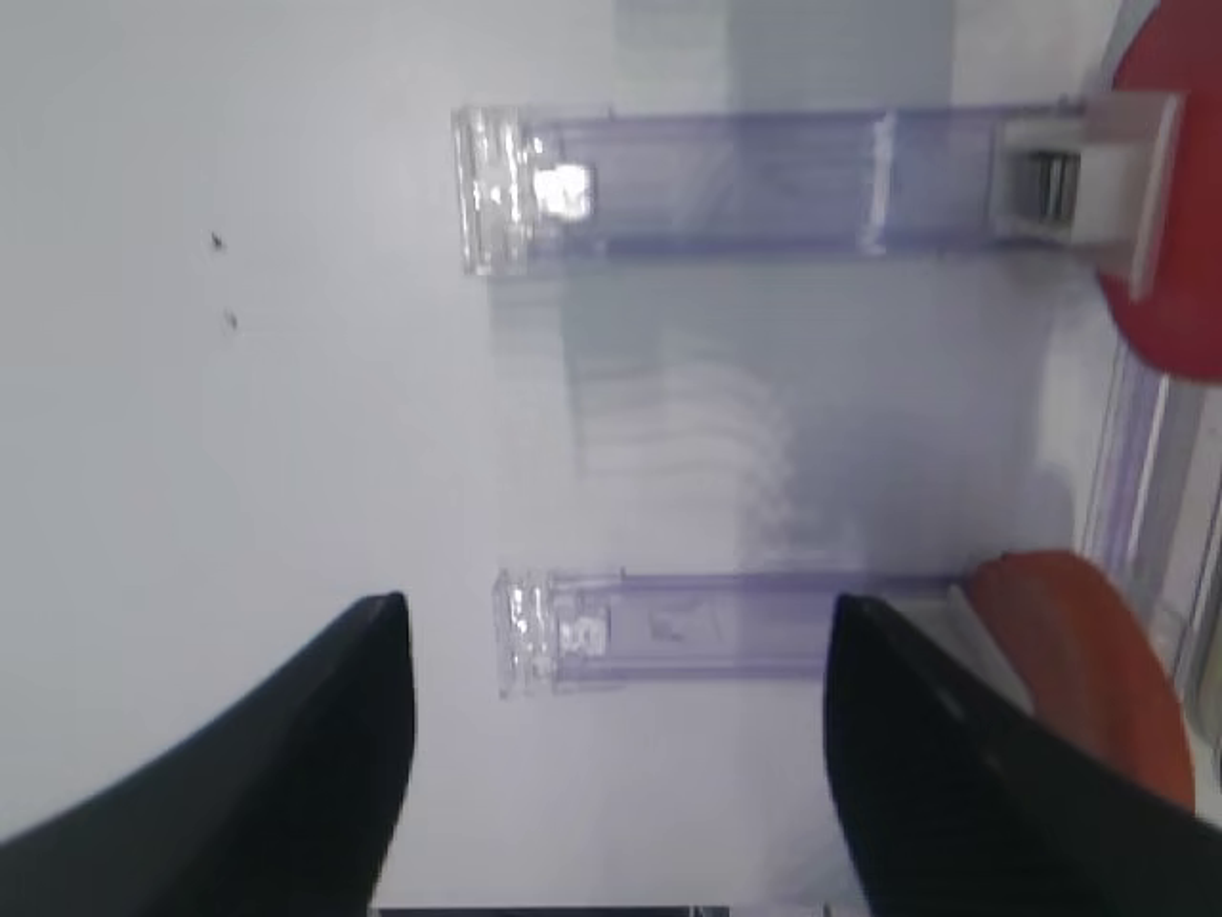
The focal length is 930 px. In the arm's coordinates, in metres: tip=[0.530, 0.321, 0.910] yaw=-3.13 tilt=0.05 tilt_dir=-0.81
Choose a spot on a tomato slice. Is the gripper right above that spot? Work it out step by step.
Tomato slice: at (1169, 287)
Spot straight below the gripper: (630, 361)
Offset right in the image ≈ 0.106 m
Offset up in the image ≈ 0.029 m
Image right, in the arm's axes = (cos(yaw), sin(yaw)) = (cos(-3.13), sin(-3.13)) = (-1.000, -0.012)
Image up, in the arm's axes = (-sin(yaw), cos(yaw)) = (0.012, -1.000)
Move = offset right · image right + offset up · image up = 0.106 · (-1.000, -0.012) + 0.029 · (0.012, -1.000) = (-0.106, -0.030) m
Target = tip + move = (0.530, 0.321) + (-0.106, -0.030) = (0.424, 0.291) m
Length of the move = √((-0.106)² + (-0.030)²) = 0.110 m
Lined up (within 0.02 m)? 0.110 ≥ 0.02, so no
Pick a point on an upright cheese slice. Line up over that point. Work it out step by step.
Upright cheese slice: at (1079, 660)
Spot straight below the gripper: (630, 361)
Offset right in the image ≈ 0.092 m
Offset up in the image ≈ -0.043 m
Image right, in the arm's axes = (cos(yaw), sin(yaw)) = (cos(-3.13), sin(-3.13)) = (-1.000, -0.012)
Image up, in the arm's axes = (-sin(yaw), cos(yaw)) = (0.012, -1.000)
Move = offset right · image right + offset up · image up = 0.092 · (-1.000, -0.012) + (-0.043) · (0.012, -1.000) = (-0.093, 0.042) m
Target = tip + move = (0.530, 0.321) + (-0.093, 0.042) = (0.437, 0.363) m
Length of the move = √((-0.093)² + 0.042²) = 0.102 m
Lined up before moving (within 0.02 m)? 0.102 ≥ 0.02, so no
